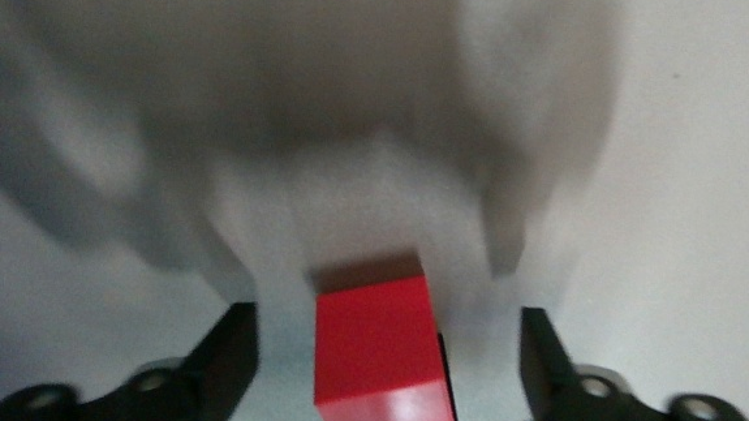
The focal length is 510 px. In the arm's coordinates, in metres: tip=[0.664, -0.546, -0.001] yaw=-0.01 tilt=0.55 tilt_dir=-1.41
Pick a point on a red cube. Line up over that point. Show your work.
Red cube: pixel (383, 400)
Spot straight below the gripper: (389, 343)
Error right in the picture ≈ -0.002 m
Error up in the picture ≈ 0.024 m (measured parallel to the ground, though from here the point appears below the landing spot)
Picture right, in the arm's axes = (cos(yaw), sin(yaw)) = (cos(-0.01), sin(-0.01)) = (1.000, -0.010)
Picture up, in the arm's axes = (-sin(yaw), cos(yaw)) = (0.010, 1.000)
Move = error right * picture right + error up * picture up = -0.002 * (1.000, -0.010) + 0.024 * (0.010, 1.000) = (-0.002, 0.024) m
New position = tip + move = (0.664, -0.546) + (-0.002, 0.024) = (0.662, -0.522) m
Distance to move = sqrt((-0.002)^2 + 0.024^2) = 0.024 m
Already lined up (within 0.02 m)? 0.024 >= 0.02, so no
